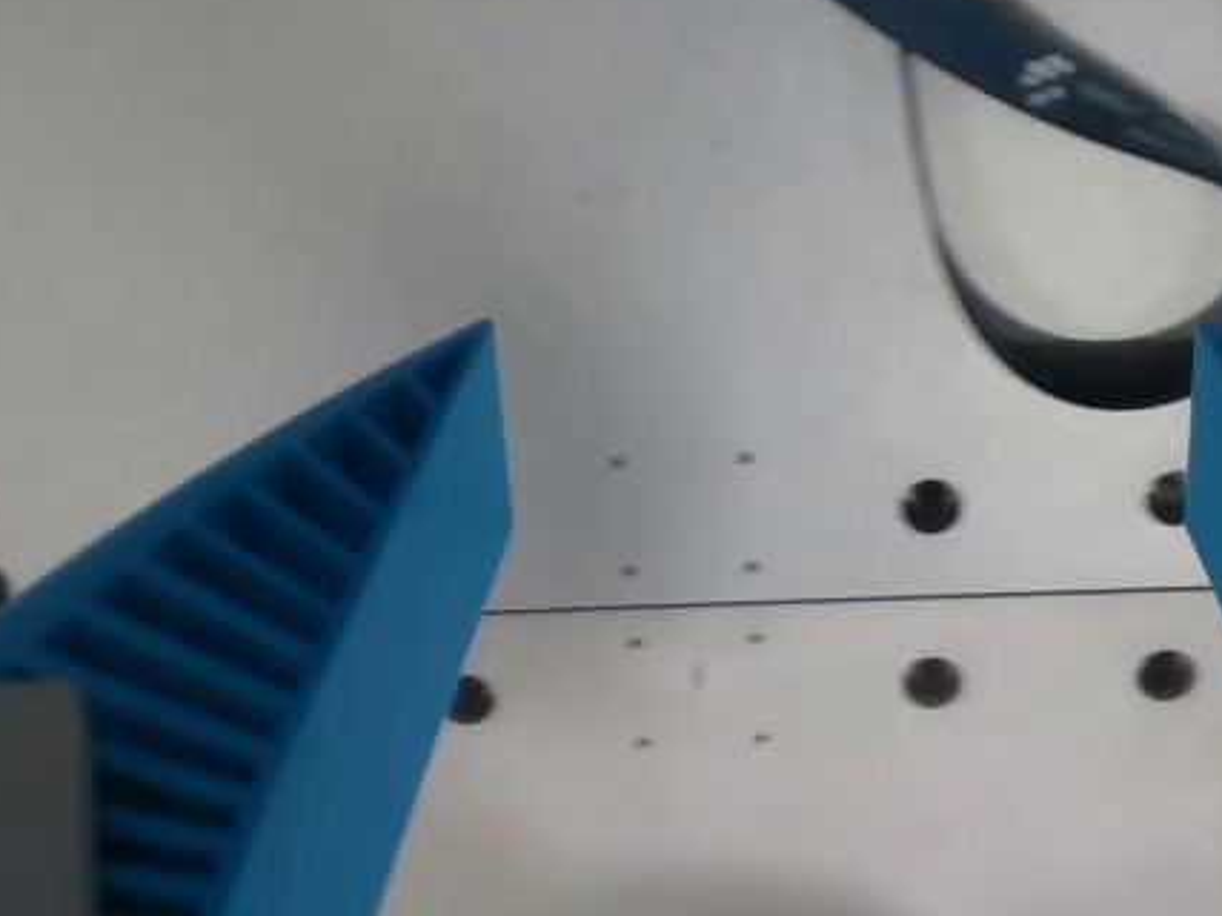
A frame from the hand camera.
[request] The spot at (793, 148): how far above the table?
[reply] around 0 millimetres
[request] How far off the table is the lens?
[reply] around 437 millimetres
